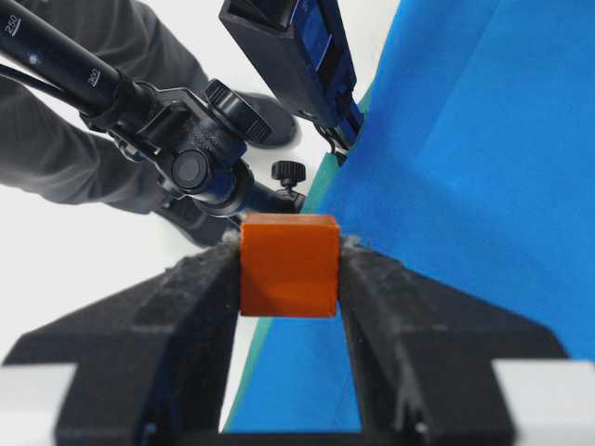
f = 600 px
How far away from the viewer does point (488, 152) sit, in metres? 0.425
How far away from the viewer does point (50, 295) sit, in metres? 1.548
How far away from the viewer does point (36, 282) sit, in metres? 1.561
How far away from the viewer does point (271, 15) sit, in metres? 0.219
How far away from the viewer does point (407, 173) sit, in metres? 0.436
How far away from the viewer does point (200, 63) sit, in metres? 1.436
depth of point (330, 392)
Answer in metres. 0.431
